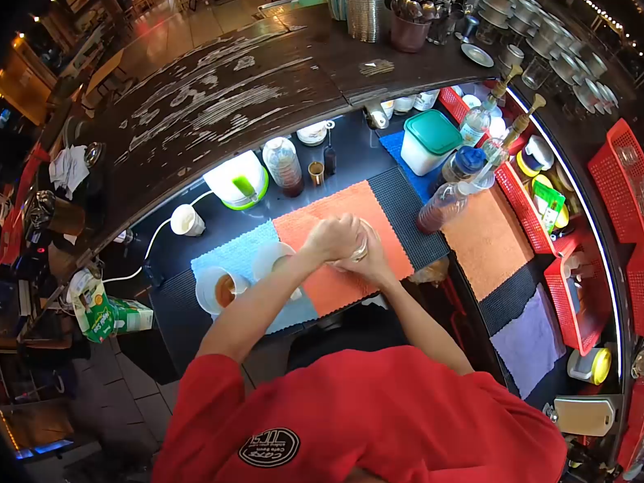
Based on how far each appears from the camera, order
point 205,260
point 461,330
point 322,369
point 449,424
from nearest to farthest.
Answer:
point 449,424 < point 322,369 < point 205,260 < point 461,330

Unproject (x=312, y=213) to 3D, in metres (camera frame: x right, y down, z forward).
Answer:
(-0.026, -0.076, 0.689)

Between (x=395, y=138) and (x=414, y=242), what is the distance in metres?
0.336

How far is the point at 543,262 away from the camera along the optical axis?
2.003 ft

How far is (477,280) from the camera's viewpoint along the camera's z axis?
24.61 inches

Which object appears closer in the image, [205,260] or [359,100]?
[359,100]

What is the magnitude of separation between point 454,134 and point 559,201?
0.374 m

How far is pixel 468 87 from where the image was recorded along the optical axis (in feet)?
2.297

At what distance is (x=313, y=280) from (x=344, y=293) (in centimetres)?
8.7

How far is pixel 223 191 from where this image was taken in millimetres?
650

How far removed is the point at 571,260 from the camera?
21.31 inches

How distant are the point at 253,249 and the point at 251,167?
21.8 centimetres

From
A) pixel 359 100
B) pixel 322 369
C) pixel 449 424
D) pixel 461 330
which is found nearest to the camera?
pixel 449 424

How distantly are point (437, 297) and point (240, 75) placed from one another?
1378mm

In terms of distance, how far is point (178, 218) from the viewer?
645mm

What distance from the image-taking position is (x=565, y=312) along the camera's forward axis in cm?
51.1

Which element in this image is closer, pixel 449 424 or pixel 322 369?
pixel 449 424

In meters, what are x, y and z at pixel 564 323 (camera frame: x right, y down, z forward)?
(0.833, 0.286, 0.523)

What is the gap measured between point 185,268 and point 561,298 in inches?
47.75

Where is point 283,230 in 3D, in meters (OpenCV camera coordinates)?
(-0.104, -0.030, 0.678)

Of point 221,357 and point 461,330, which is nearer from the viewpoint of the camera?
point 221,357

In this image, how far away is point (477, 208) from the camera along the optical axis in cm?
67.2

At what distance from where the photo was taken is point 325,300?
63.0cm
